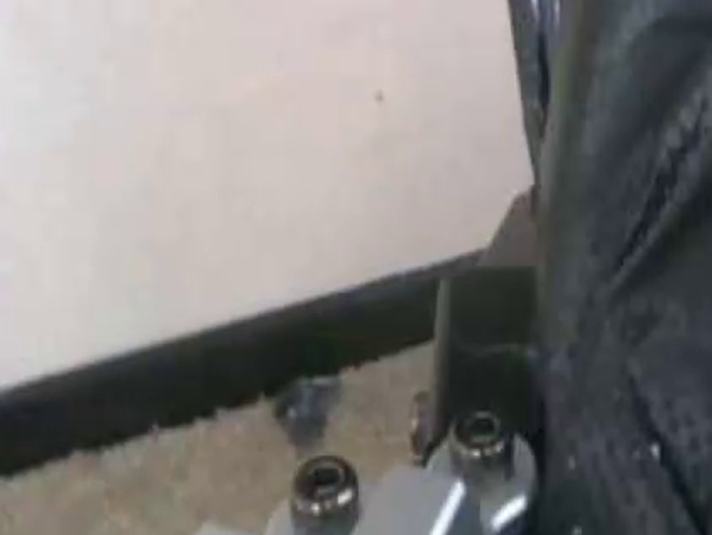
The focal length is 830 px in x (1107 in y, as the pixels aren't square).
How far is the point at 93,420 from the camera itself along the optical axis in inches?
22.63

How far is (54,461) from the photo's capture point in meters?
0.583

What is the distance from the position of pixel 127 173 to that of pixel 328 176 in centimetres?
11.5

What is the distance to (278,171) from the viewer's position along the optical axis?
509 mm

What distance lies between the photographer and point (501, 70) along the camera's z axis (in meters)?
0.503

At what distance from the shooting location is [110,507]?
1.854ft

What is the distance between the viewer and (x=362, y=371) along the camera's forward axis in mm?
605

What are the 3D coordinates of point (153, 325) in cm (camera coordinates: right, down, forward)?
(-12.5, 2.6, 55.4)

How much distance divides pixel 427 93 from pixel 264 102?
9.7 cm

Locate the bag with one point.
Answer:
(636, 359)

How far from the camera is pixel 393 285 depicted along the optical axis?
0.585 meters

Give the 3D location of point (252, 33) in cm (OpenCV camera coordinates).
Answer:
(-5.3, -9.4, 45.0)

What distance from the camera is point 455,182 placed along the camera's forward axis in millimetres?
551

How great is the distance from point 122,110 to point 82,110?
0.019 meters

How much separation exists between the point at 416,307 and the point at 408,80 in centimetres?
14.7

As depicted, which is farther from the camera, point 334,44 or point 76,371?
point 76,371
